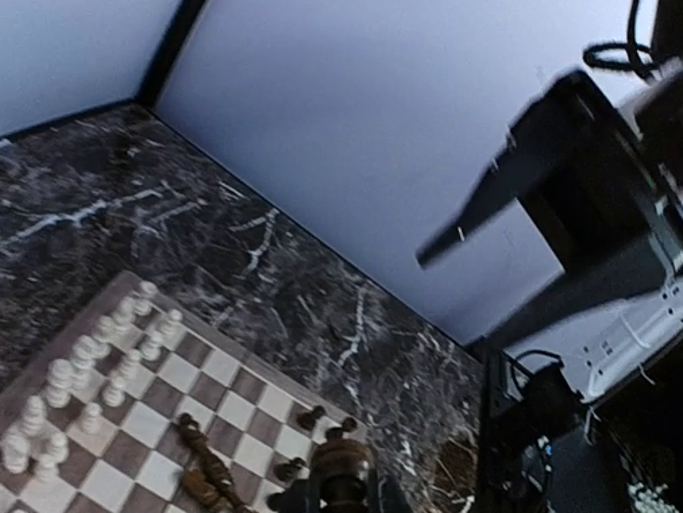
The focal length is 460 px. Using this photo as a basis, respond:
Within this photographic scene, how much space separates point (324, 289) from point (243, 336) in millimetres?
170

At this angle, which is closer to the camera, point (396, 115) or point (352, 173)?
point (396, 115)

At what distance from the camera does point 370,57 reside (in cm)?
63.6

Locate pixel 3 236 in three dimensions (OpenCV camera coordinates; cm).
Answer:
(-32.7, -1.8, 36.6)

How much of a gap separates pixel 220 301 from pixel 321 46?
0.408 meters

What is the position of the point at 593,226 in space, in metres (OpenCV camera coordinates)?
(0.109, -0.013, 0.181)

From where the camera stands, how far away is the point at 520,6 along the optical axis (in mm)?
551

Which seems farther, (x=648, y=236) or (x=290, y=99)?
(x=290, y=99)

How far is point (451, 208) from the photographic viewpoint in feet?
2.315

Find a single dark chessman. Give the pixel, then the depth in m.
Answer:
[346,504], 0.080 m

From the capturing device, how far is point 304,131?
71.0 cm

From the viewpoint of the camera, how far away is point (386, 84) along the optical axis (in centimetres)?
64.8

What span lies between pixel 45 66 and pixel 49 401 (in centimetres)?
42.8

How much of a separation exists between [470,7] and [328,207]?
38.4 cm

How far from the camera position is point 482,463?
53.7 cm

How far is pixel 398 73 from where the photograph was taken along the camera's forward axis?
0.638m

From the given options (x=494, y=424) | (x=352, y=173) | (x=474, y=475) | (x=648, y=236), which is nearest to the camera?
(x=648, y=236)

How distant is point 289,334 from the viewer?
521 mm
